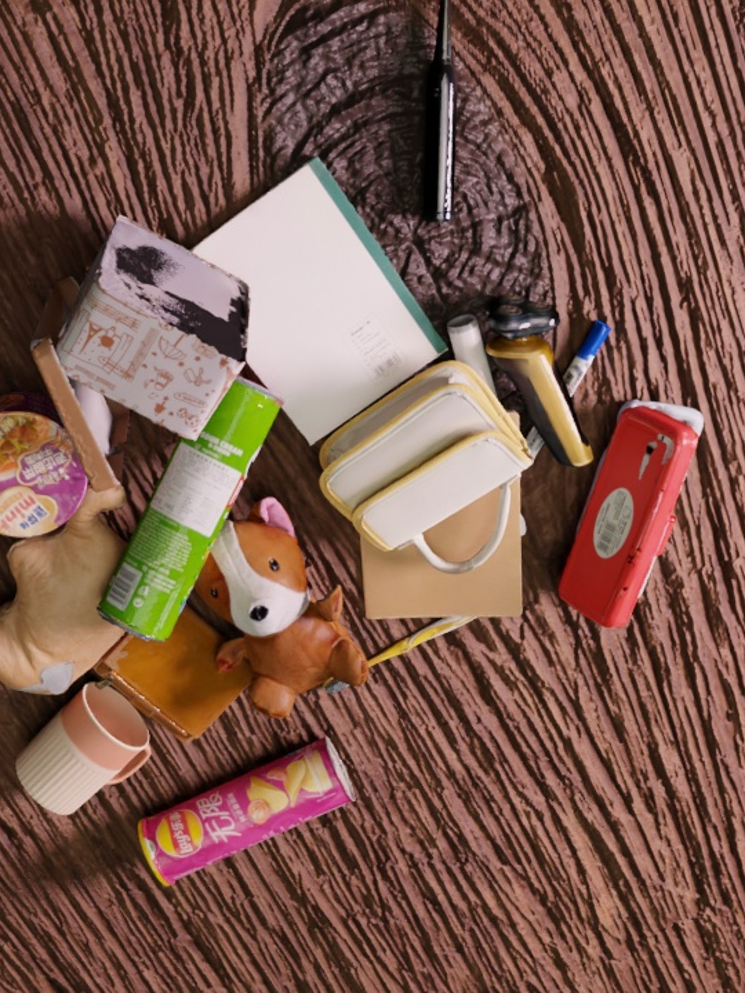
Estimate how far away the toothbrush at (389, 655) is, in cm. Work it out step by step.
Opposite edges: (325, 691), (463, 616)
Physical span across the view ≈ 15.3 cm
Apparent span = √((463 - 325)² + (691 - 616)²) = 157 px
Focal length ≈ 1270 px
Distance from the camera = focal length × physical span / apparent span = 1270 × 15.3 / 157 = 123.8 cm
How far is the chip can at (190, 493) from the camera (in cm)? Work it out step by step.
Opposite edges: (249, 379), (126, 632)
Physical span across the view ≈ 24.1 cm
Apparent span = √((249 - 126)² + (632 - 379)²) = 281 px
Distance from the camera = focal length × physical span / apparent span = 1270 × 24.1 / 281 = 108.9 cm
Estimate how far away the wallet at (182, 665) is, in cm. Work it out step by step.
Opposite edges: (126, 635), (213, 723)
Physical span across the view ≈ 11.8 cm
Apparent span = √((213 - 126)² + (723 - 635)²) = 124 px
Distance from the camera = focal length × physical span / apparent span = 1270 × 11.8 / 124 = 120.9 cm
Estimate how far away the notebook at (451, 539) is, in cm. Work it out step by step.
Opposite edges: (360, 547), (521, 547)
Physical span across the view ≈ 14.8 cm
Apparent span = 521 - 360 = 161 px
Distance from the camera = focal length × physical span / apparent span = 1270 × 14.8 / 161 = 116.7 cm
